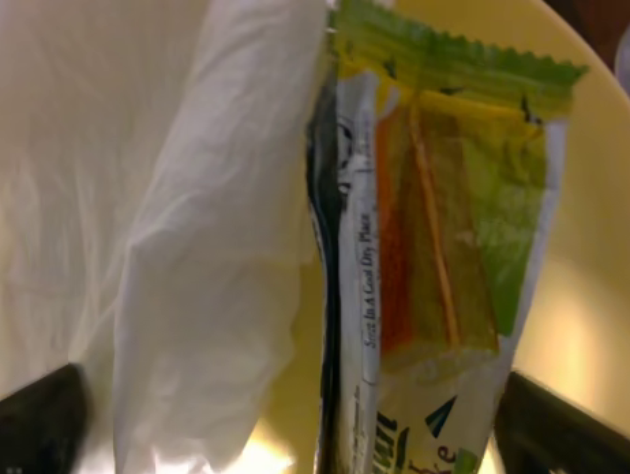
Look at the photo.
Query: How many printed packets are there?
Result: One
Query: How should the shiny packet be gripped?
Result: Grip it gently across its narrow width so the wrapper doesn't tear or its contents get crushed.
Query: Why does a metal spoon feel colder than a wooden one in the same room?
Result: Metal conducts heat away from your hand faster than wood does.
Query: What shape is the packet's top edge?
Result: Zigzag, with small teeth
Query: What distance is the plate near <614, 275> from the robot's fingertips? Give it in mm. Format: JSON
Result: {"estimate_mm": 83}
